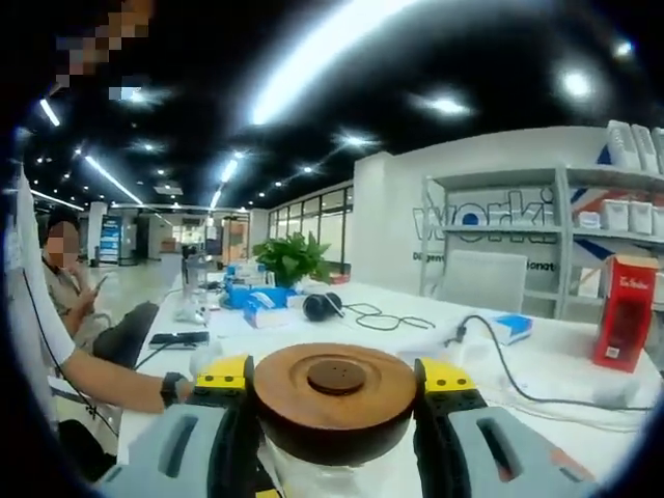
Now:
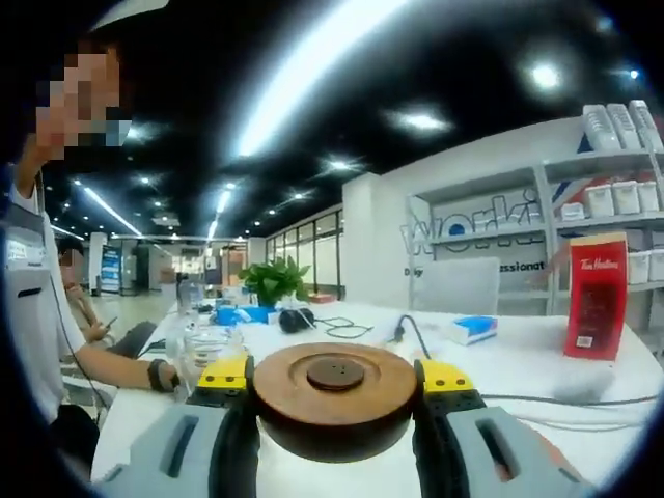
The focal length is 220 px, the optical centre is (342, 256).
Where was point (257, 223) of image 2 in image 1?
[262, 195]
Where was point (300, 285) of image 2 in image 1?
[320, 265]
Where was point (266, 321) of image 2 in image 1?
[285, 305]
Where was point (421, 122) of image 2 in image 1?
[443, 107]
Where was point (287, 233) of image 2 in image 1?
[292, 207]
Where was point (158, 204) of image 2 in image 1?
[161, 173]
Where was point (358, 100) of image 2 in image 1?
[383, 77]
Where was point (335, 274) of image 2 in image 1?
[339, 251]
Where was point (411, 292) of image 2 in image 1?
[422, 277]
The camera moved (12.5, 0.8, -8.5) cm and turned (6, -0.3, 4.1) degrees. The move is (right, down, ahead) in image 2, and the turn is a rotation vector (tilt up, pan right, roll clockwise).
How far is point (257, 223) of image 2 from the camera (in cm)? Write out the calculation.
Match in image 1: (262, 195)
Lens distortion: small
Without the rotation = (262, 195) rotated by (-6, 0.3, -4.1) degrees = (262, 225)
Parallax in x = 262 − 257 = 5 px, too small to triangulate
Depth ≈ 580.9 cm
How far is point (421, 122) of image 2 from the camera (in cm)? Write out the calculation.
Match in image 1: (443, 107)
Lens distortion: too large to triangulate
Depth ≈ 223.8 cm
